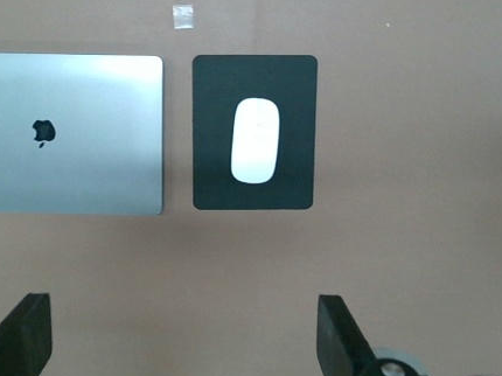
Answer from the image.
Input: aim check on the white mouse, tolerance 4 centimetres
A) No
B) Yes
Output: A)
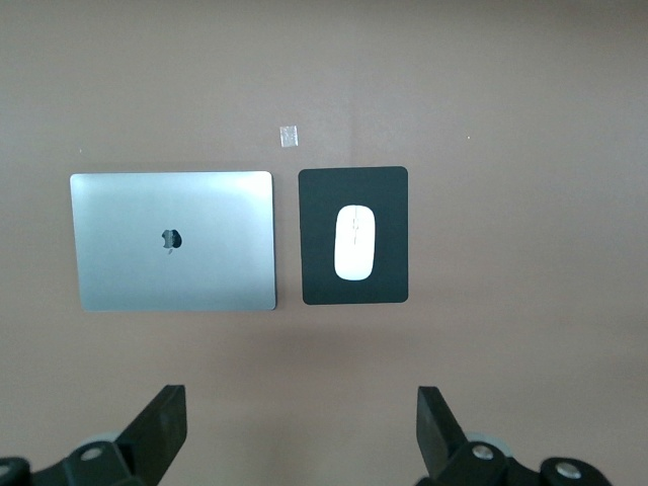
Input: aim check on the white mouse, tolerance 4 centimetres
A) Yes
B) No
Output: B)
